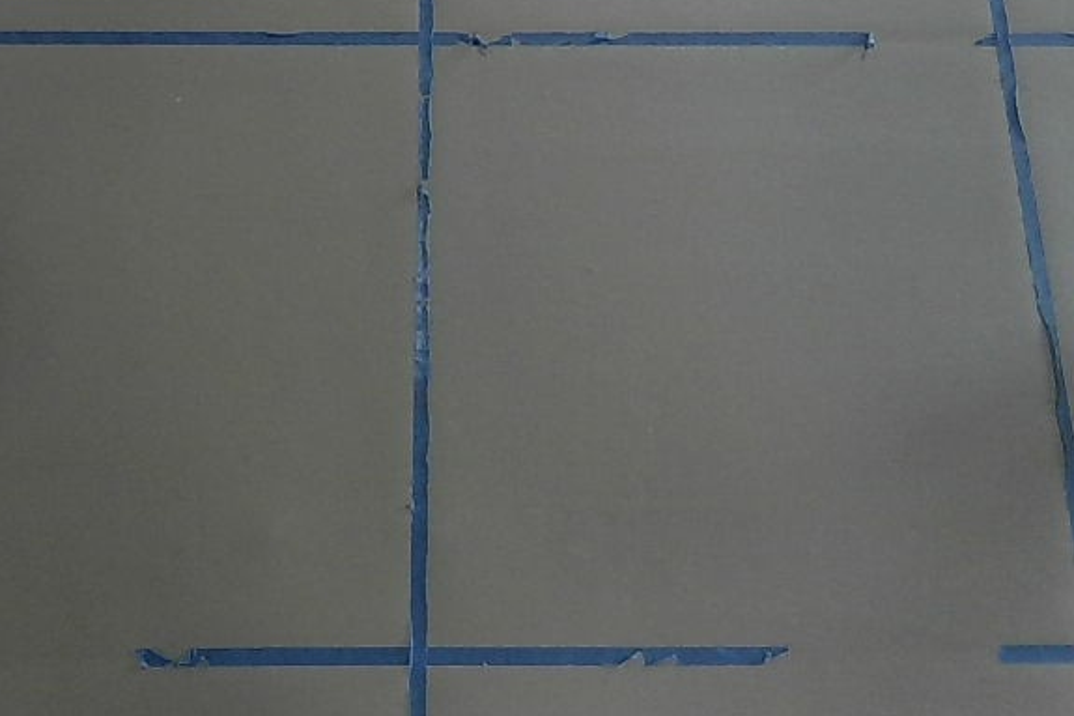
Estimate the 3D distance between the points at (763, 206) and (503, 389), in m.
0.210
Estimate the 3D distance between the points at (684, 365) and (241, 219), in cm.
29.9
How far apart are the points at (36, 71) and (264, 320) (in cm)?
23.9
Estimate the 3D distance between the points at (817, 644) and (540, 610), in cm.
16.2
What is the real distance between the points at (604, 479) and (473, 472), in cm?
8.0
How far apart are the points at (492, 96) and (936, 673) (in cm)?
44.7
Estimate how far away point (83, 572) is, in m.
0.770
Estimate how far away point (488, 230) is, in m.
0.852
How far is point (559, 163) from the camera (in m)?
0.866
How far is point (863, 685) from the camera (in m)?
0.755
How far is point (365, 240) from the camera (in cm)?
84.9
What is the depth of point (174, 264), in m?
0.844
